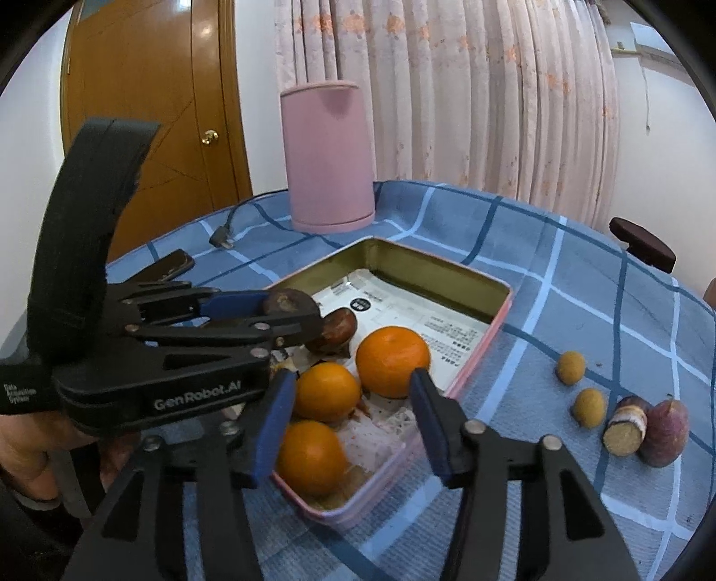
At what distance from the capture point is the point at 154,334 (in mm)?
90

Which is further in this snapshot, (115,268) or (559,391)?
(115,268)

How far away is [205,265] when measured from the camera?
33.9 centimetres

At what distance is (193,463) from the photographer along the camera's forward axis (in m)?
0.060

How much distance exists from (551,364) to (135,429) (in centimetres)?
25.6

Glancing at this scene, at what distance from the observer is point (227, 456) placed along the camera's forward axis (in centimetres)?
6.1

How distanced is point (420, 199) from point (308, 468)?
0.395m

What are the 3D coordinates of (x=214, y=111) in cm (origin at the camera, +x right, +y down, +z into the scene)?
(-51.1, -73.4, 74.3)

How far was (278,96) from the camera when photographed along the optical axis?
30.92 inches

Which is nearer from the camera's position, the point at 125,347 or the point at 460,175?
the point at 125,347

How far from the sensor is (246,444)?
69mm

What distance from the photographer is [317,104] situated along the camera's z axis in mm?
284

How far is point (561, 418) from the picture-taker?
0.136m

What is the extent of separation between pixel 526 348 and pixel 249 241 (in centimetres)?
38.2

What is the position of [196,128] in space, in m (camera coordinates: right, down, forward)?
(-0.577, -0.672, 0.750)

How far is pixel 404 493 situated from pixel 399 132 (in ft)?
3.601

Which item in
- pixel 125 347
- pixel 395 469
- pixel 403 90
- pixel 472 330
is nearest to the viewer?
pixel 125 347
